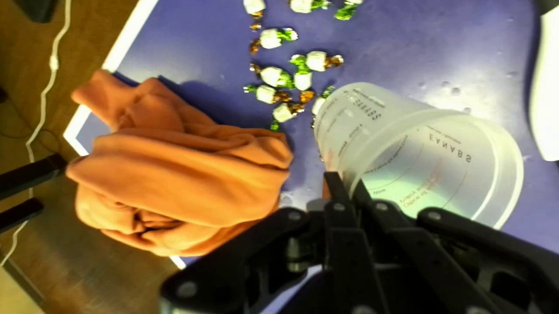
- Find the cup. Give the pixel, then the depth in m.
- (345,127), 0.183 metres
